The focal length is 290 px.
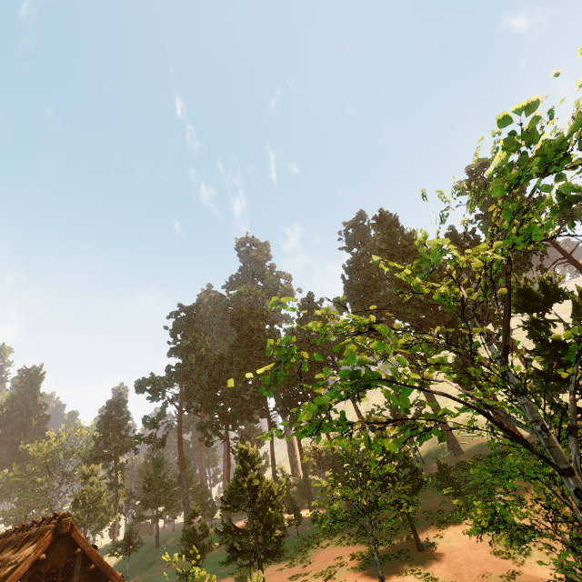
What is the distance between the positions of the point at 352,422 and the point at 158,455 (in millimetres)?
74136

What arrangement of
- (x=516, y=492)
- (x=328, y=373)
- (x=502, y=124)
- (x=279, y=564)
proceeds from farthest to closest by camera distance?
1. (x=279, y=564)
2. (x=516, y=492)
3. (x=328, y=373)
4. (x=502, y=124)

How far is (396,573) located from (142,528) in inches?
2568

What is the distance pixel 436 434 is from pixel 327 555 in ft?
81.8

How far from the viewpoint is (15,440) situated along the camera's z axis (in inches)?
2618

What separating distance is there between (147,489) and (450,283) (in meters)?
52.0

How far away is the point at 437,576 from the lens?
1675 centimetres

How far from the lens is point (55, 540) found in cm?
1411

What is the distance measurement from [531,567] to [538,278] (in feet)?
52.7

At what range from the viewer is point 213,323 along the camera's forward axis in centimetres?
6512

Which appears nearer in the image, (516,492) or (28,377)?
(516,492)

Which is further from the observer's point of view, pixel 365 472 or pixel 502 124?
pixel 365 472

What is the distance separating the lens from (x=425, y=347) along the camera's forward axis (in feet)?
30.4

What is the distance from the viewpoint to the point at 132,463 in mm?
77188

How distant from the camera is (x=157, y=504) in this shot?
43531 millimetres

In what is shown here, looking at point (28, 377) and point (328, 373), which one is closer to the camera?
point (328, 373)

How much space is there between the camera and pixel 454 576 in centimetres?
1620

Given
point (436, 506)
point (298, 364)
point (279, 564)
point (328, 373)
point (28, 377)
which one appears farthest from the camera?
point (28, 377)

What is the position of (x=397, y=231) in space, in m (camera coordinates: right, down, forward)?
(16.06, -8.96, 43.75)

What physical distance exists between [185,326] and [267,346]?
49.6 m

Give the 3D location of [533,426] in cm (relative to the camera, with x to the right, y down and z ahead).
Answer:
(601, 335, 721)

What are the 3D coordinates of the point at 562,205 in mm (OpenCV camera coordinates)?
(6428, -2035, 6891)

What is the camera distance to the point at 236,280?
244 feet
